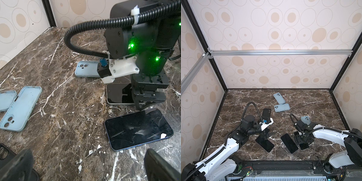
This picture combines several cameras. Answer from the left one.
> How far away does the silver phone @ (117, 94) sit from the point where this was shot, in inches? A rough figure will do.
The camera is 14 inches from the silver phone @ (117, 94).
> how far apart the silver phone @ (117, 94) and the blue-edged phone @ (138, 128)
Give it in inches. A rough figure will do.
Estimated: 4 inches.
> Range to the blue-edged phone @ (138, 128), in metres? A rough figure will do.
It's 0.27 metres away.
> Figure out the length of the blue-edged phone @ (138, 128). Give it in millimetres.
147 millimetres or so.
